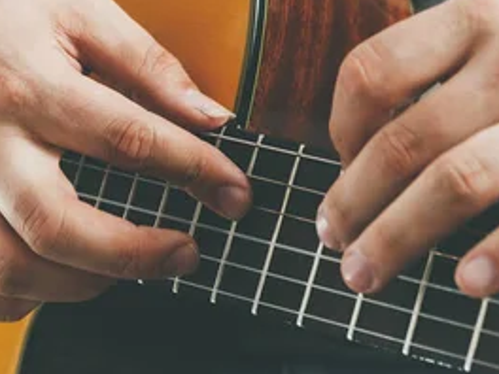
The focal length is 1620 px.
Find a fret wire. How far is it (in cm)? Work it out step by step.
Pixel: (233, 225)
Edge pixels: (212, 303), (261, 133)
Size in the image = sqrt((261 - 212)^2 + (303 - 133)^2) = 177 px
Actual size ≈ 5.7 cm
Distance from the camera = focal length * actual size / size in the image = 1620 * 5.7 / 177 = 52.2 cm
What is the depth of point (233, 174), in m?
0.52
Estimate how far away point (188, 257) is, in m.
0.53
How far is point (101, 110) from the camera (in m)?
0.53
